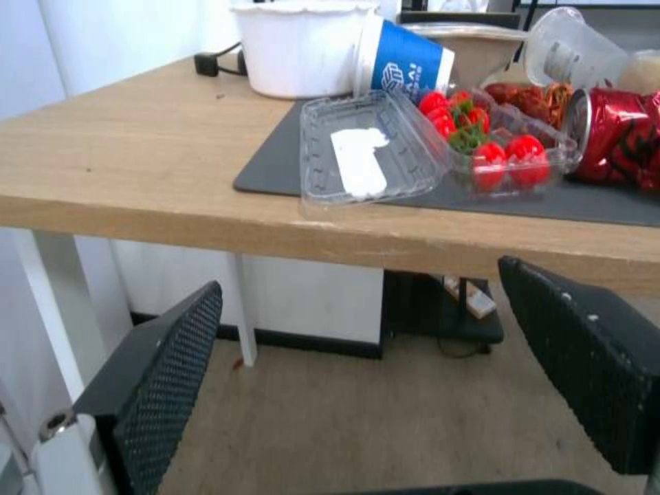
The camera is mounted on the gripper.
which is nearer, point (392,386) or point (158,433)
Use a full sentence.

Of point (392,386) and point (158,433), the one in front from the camera's view is point (158,433).

Say which is nearer to the lens: point (326,287) or point (344,58). Use a full sentence.

Out of point (326,287) and point (344,58), closest to the camera is point (344,58).

Please tell me the depth of point (425,440) as seen from the camera. [inches] Use a full sentence.

The range from the camera to point (425,440) is 37.2 in.

Say which is more distant from the camera: point (399,379) or point (590,228). Use a full sentence.

Of point (399,379) and point (590,228), the more distant from the viewpoint is point (399,379).

Measure the straight-line distance from point (326,287) to point (392,386). [inches] Use a full sentence.

Going straight from point (326,287) to point (392,386) covers 12.7 in.

